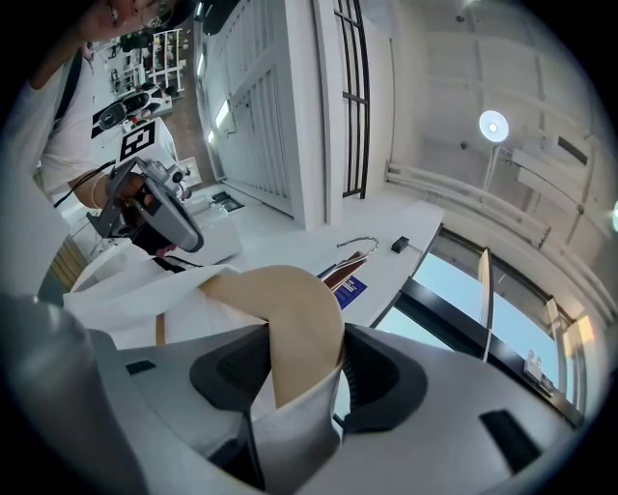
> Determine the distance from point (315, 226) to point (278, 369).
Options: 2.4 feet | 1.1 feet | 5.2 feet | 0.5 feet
5.2 feet
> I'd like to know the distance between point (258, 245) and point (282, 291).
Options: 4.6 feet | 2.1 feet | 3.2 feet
4.6 feet
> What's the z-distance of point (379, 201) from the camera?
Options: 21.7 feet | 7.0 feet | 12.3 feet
7.0 feet
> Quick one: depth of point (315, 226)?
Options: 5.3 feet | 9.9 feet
5.3 feet
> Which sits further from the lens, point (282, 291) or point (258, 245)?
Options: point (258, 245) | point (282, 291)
point (258, 245)
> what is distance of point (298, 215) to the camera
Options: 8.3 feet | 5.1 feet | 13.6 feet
5.1 feet
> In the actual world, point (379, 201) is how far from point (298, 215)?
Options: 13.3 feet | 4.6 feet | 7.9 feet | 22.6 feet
4.6 feet
